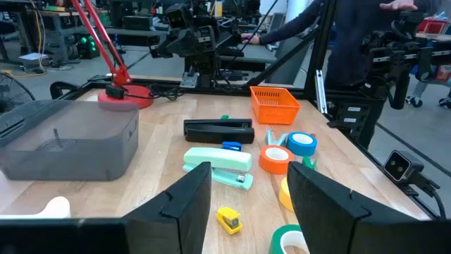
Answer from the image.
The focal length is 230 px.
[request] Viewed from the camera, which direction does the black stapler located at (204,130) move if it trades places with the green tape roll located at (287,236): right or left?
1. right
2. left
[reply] 1. right
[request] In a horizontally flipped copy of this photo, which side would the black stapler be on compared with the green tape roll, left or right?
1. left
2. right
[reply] 2. right
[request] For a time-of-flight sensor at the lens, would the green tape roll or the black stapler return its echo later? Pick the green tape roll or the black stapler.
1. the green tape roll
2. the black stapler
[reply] 2. the black stapler
